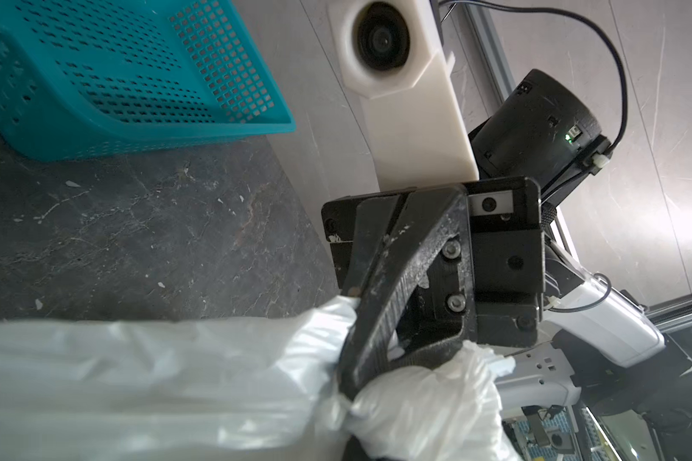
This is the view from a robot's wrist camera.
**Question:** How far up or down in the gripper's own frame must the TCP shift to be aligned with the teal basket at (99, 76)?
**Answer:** 3.9 in up

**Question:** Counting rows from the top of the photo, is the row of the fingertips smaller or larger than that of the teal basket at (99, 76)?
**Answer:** larger

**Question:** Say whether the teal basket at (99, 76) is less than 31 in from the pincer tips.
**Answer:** yes

